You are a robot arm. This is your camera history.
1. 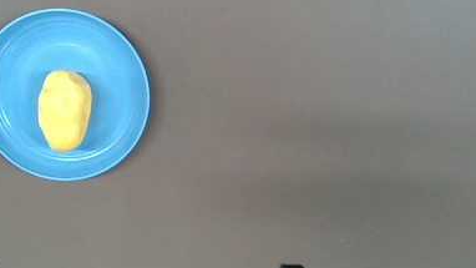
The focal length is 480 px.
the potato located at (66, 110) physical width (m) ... 0.057
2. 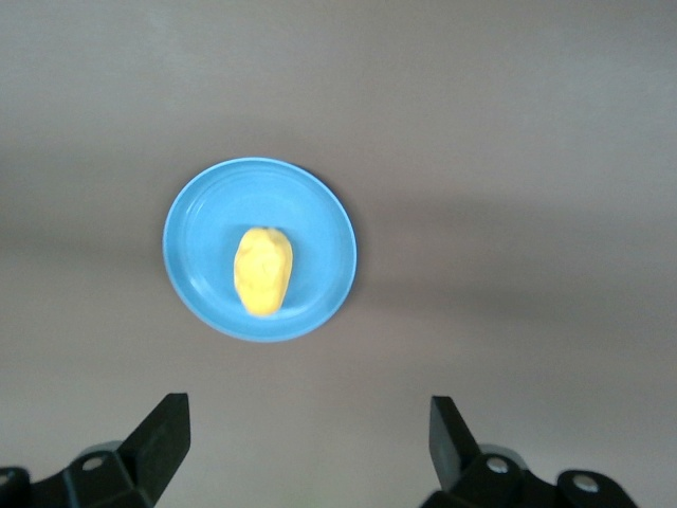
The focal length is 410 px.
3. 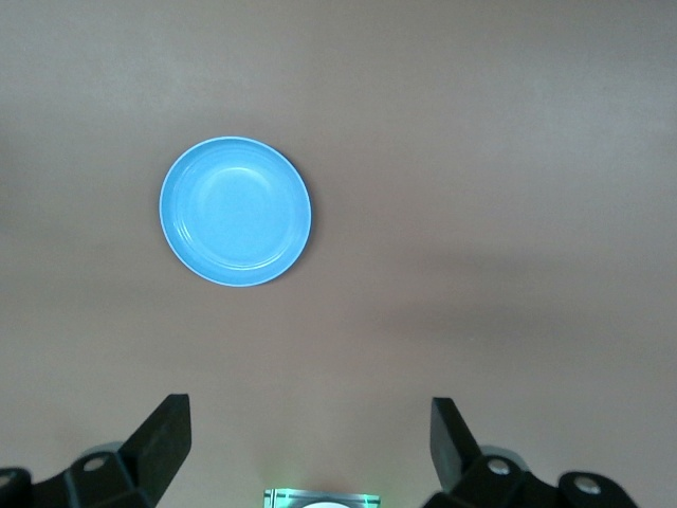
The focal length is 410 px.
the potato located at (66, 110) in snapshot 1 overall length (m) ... 0.088
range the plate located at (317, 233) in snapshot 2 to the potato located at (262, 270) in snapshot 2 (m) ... 0.071
